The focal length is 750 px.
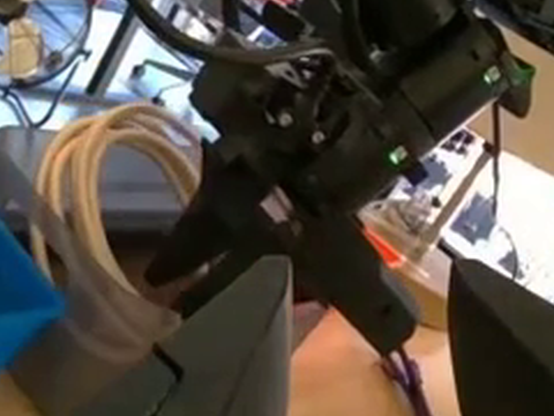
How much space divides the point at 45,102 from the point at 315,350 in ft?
8.439

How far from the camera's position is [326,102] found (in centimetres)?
33.3

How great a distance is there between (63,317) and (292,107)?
0.443ft

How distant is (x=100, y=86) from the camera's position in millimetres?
3303

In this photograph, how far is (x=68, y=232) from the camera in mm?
364

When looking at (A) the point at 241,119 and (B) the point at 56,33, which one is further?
(B) the point at 56,33

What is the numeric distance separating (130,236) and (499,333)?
0.415m

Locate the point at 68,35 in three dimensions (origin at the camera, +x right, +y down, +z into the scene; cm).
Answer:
(-76.3, -63.3, 272.6)

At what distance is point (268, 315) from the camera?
0.085 meters

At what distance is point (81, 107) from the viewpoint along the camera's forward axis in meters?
3.036

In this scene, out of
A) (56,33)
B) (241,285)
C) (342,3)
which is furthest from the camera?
(56,33)

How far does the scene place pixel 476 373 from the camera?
0.092 metres

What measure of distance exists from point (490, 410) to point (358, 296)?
231mm

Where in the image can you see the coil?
[107, 176]

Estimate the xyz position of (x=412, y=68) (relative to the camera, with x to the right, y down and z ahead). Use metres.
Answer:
(0.064, -0.066, 0.348)

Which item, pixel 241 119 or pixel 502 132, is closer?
pixel 241 119

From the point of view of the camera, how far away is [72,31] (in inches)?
107.11

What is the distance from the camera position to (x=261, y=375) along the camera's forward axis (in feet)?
0.256
